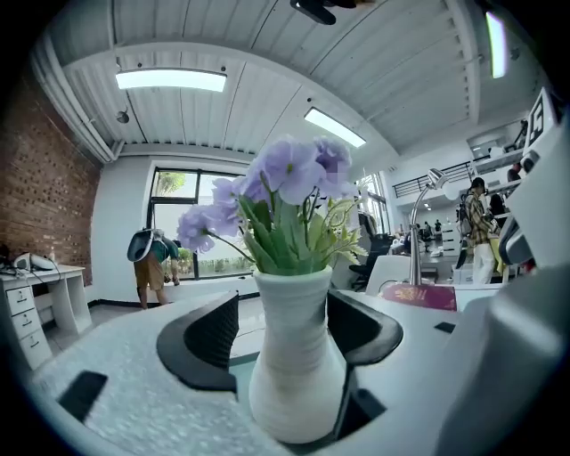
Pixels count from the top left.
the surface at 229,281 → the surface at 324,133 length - 3.14 meters
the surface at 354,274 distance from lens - 2.52 meters
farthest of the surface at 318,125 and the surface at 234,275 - The surface at 234,275
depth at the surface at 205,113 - 1.45 meters
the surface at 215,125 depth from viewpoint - 1.72 meters
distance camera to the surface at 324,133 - 2.10 meters
